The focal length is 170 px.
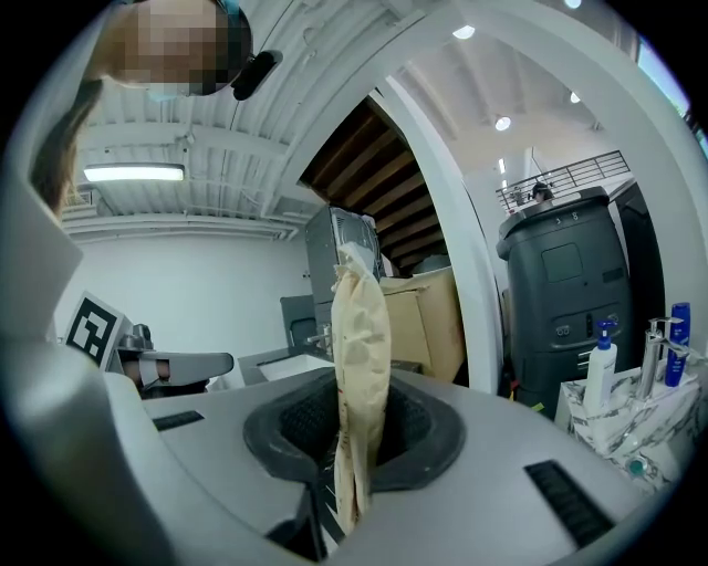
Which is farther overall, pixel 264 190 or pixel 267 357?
pixel 264 190

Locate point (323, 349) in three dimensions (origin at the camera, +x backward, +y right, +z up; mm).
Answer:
(-987, -202, -405)

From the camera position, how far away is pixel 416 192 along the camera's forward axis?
1.787 metres

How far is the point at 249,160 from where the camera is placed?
4.952 ft

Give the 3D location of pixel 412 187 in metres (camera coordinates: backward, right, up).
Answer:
(-1.679, 0.629, 1.097)

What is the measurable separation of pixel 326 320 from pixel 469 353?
1127 millimetres

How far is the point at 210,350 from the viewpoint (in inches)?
72.65

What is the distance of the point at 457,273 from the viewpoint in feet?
2.035

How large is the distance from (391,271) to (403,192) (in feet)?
4.867

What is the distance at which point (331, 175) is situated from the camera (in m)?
1.863

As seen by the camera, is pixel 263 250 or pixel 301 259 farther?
pixel 301 259

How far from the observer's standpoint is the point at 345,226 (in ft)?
4.663

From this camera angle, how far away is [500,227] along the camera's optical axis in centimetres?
61.0

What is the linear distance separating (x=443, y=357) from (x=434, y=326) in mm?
136

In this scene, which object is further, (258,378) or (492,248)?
(492,248)

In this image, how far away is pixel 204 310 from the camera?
191.5cm

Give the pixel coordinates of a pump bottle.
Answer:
[599,366]

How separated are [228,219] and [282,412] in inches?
113.84
